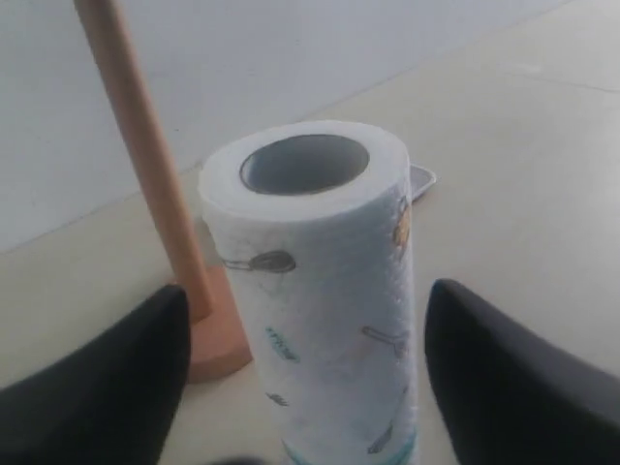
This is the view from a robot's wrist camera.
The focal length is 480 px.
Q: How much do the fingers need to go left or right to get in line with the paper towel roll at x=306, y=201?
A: Left by 0.2 centimeters
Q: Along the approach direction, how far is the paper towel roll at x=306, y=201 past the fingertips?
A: 5.2 centimeters
